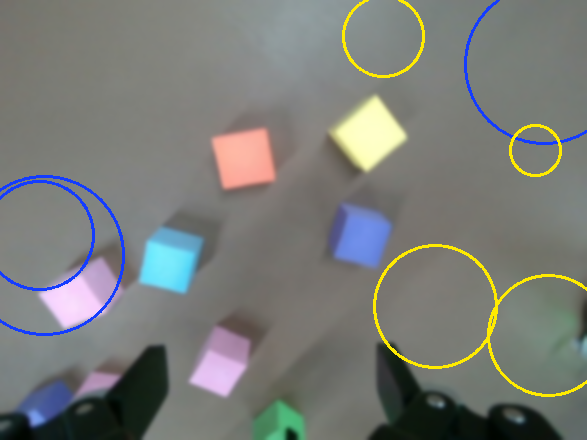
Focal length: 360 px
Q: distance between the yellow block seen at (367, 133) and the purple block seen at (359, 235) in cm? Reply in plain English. The distance is about 12.4 centimeters.
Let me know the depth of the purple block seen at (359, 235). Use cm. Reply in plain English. The depth is 44.6 centimeters.
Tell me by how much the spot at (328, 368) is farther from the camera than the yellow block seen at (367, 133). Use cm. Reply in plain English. Roughly 16.8 centimeters.
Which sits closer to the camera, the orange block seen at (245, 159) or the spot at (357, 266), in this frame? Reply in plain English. Looks like the orange block seen at (245, 159).
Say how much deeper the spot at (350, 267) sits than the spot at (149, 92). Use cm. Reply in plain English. Roughly 8.4 centimeters farther from the camera.
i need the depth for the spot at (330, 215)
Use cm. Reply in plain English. It's roughly 50.1 centimeters from the lens.
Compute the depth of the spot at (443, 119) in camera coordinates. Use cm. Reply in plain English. Estimated at 46.8 centimeters.
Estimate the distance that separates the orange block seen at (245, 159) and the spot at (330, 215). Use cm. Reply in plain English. Straight line: 15.3 centimeters.
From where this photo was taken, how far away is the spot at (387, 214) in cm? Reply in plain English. It's about 50.4 centimeters away.
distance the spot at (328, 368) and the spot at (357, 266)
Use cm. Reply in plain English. Close to 18.5 centimeters.
